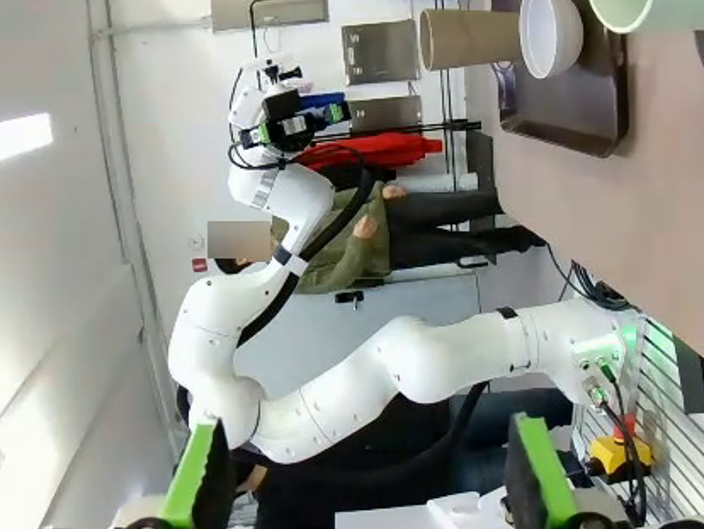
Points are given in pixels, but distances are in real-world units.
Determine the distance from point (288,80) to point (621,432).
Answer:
Roughly 74.7 cm
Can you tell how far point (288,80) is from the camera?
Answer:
Roughly 89.2 cm
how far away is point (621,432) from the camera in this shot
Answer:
Roughly 88.2 cm
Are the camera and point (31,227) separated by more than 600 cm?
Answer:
No
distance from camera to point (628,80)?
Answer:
Roughly 58.6 cm
